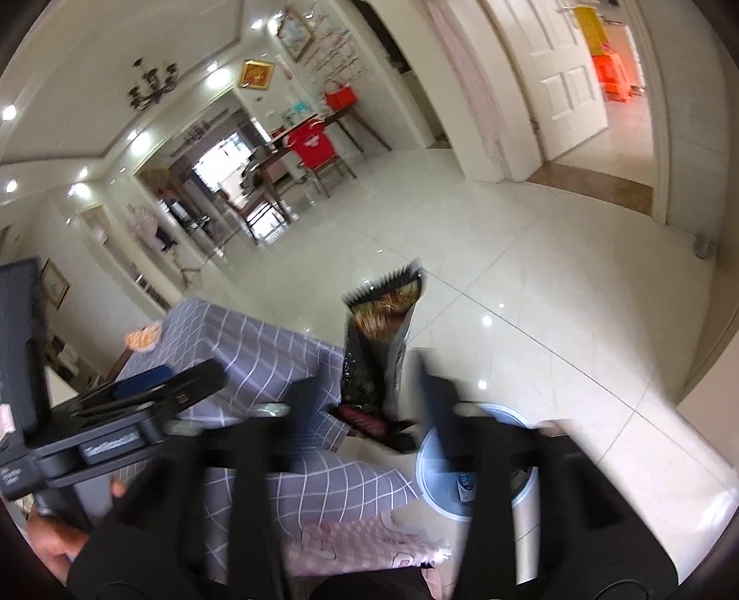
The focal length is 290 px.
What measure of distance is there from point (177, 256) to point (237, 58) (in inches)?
132.48

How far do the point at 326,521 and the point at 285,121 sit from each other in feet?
15.696

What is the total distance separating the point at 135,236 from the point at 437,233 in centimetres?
437.4

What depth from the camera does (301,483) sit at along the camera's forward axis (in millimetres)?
283

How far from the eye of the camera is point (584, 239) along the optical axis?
0.908 metres

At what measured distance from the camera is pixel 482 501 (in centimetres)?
5.2

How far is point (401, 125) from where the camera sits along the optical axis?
2.505m

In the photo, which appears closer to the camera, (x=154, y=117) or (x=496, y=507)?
(x=496, y=507)

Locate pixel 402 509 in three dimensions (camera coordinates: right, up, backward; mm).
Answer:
(88, -638, -620)

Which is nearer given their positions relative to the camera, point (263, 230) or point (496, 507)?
point (496, 507)

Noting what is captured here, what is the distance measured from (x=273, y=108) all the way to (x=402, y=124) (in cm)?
254.6

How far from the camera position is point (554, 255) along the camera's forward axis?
3.124ft

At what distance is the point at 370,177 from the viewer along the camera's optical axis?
2.670 m

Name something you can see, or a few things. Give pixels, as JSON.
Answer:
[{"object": "dark snack bag", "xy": [379, 351]}]

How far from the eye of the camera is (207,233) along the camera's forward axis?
444.8 centimetres

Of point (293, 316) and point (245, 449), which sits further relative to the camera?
point (293, 316)

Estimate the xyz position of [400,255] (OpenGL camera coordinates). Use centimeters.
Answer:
(14.9, 15.4, -149.7)

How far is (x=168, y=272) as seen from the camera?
366.6 centimetres
